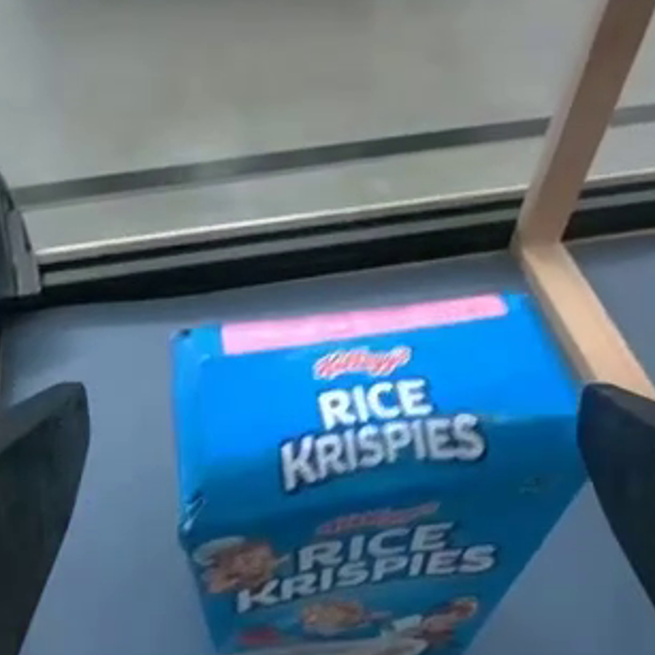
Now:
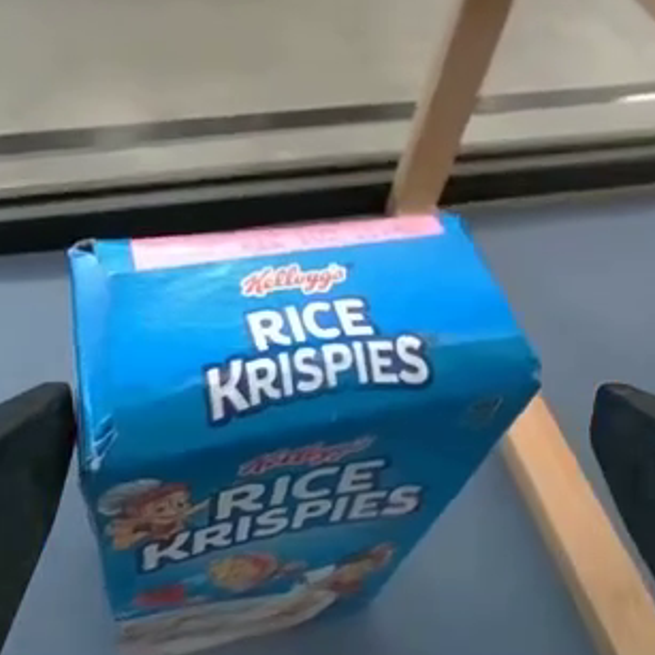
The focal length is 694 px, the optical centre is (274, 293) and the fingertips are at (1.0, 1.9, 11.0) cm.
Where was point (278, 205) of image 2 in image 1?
[397, 246]
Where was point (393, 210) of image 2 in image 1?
[517, 247]
